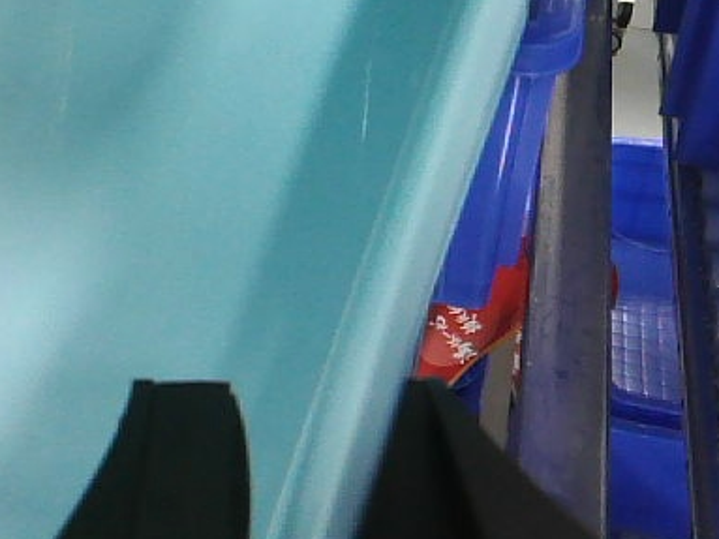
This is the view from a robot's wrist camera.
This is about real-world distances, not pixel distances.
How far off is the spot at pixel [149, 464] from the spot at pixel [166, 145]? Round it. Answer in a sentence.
From the spot at pixel [166, 145] to the spot at pixel [149, 464] it is 12 cm.
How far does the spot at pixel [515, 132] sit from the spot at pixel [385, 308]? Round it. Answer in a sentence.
The spot at pixel [385, 308] and the spot at pixel [515, 132] are 27 cm apart.
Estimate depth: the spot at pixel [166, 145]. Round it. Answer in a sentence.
Judging by eye, the spot at pixel [166, 145] is 21 cm from the camera.
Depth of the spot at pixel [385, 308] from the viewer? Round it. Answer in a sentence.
The spot at pixel [385, 308] lies at roughly 13 cm from the camera.
